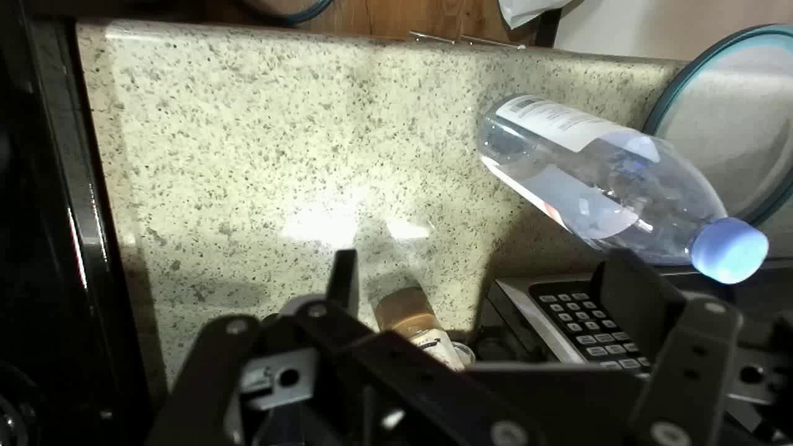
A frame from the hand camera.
Jaw opening for the blue cap @ [731, 245]?
A) 1.8 centimetres
B) 6.2 centimetres
C) 3.4 centimetres
C
For a 14 centimetres opening, is the bottle @ [604, 177] narrow enough?
A) No
B) Yes
B
